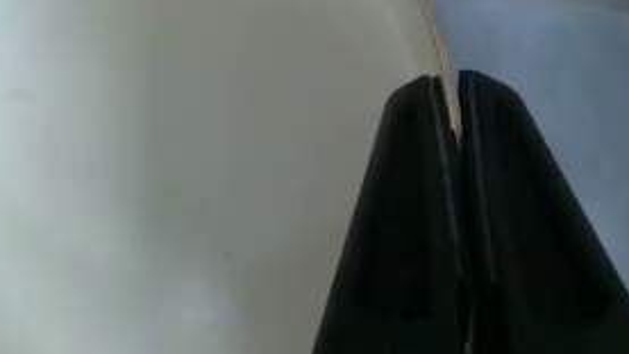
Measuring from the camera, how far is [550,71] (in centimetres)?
83.6

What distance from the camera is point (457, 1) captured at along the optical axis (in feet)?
2.75

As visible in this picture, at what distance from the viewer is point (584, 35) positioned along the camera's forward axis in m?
0.83

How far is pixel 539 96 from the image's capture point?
2.735 ft

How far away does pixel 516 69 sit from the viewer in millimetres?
838
